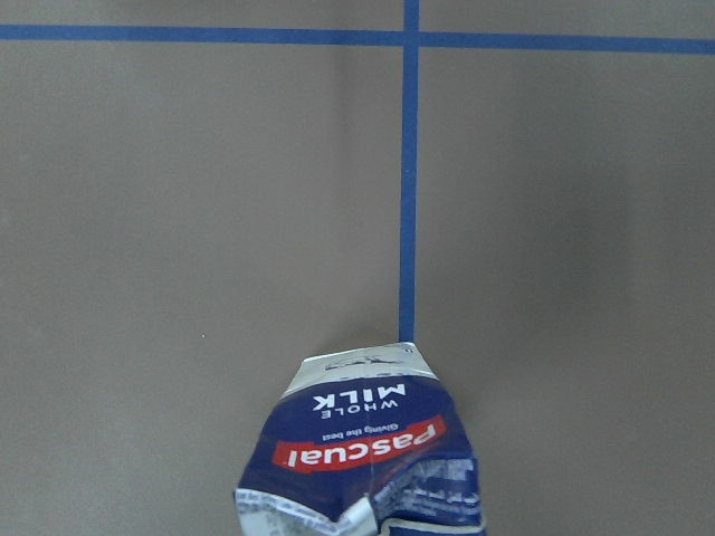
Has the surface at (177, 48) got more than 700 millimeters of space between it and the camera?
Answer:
nope
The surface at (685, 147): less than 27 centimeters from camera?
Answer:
nope
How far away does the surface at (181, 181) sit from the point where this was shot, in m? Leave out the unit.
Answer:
0.336
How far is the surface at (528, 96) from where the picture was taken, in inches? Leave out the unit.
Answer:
13.3
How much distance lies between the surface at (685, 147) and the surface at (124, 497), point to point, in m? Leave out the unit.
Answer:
0.429
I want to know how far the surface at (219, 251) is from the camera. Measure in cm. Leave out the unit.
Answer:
33.6
